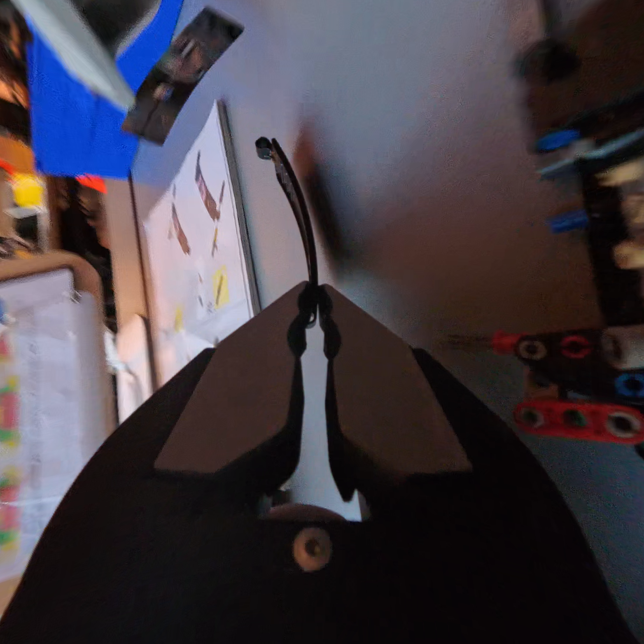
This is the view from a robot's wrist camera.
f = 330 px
Point (148, 490) sits 0.061 m from the camera.
As for the grey table at (392, 51) and point (213, 348), the farther away is the grey table at (392, 51).
The distance from point (196, 386) to the grey table at (392, 51) is 0.148 m.
In the real scene, point (176, 254) and point (251, 27) are separated by 0.191 m, point to point.
Point (176, 254) sits 0.318 m from the camera.
